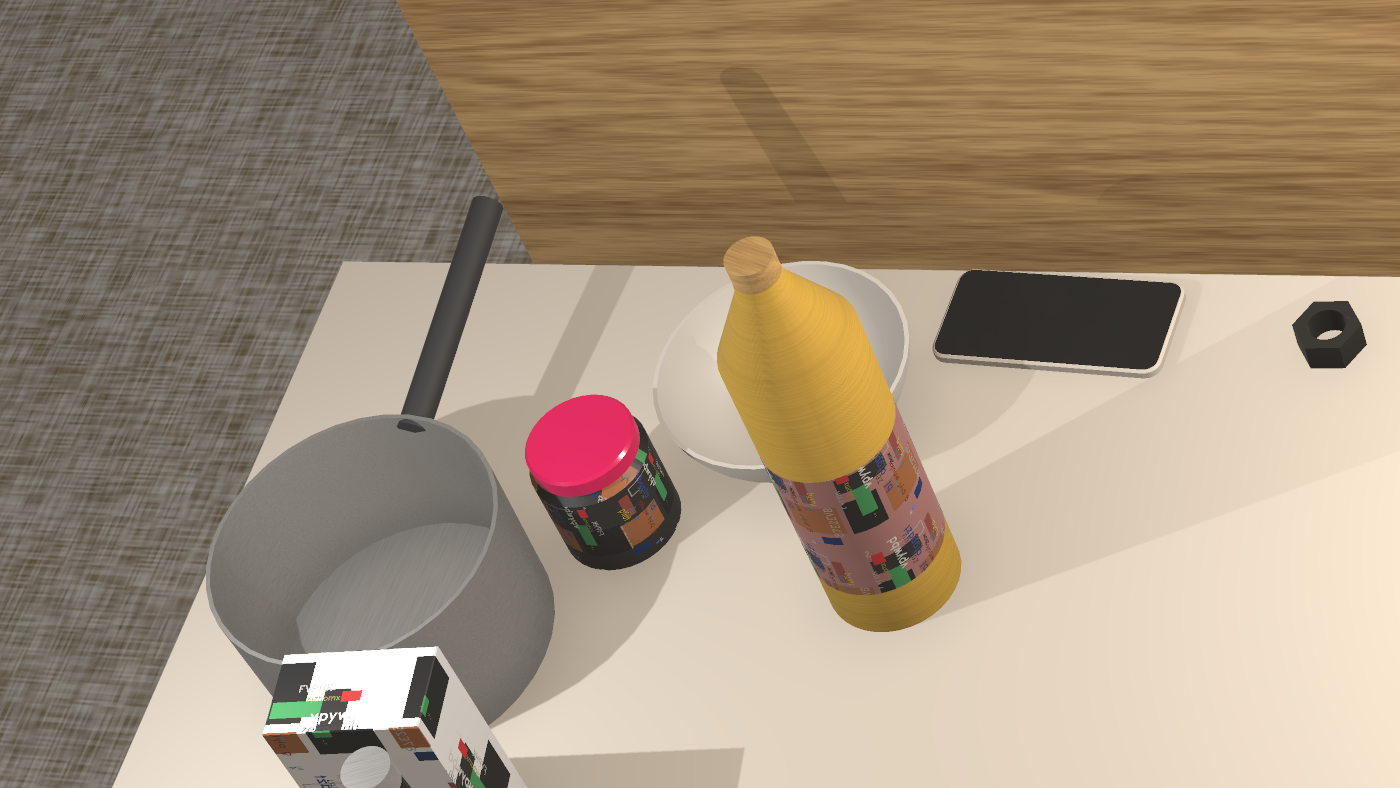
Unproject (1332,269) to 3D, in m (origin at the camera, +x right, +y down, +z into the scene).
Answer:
(0.468, -0.092, 2.608)

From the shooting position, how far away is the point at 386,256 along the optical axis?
3812 millimetres

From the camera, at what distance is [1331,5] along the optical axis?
7.835 feet

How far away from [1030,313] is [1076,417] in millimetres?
93

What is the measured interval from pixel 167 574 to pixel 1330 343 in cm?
169.6

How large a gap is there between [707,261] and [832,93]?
25.6 centimetres

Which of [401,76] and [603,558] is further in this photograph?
[401,76]

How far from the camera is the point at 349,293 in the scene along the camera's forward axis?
2.559 metres

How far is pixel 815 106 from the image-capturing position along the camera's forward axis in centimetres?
262.7

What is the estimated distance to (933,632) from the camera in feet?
7.208

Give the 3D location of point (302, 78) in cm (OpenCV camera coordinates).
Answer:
(-45.6, -36.2, 404.7)

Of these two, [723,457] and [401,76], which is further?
[401,76]

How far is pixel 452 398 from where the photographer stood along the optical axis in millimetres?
2458

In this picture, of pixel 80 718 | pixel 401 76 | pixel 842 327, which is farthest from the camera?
pixel 401 76

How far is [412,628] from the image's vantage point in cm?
232.9

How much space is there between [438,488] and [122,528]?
1.394 m

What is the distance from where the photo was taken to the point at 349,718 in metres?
2.077
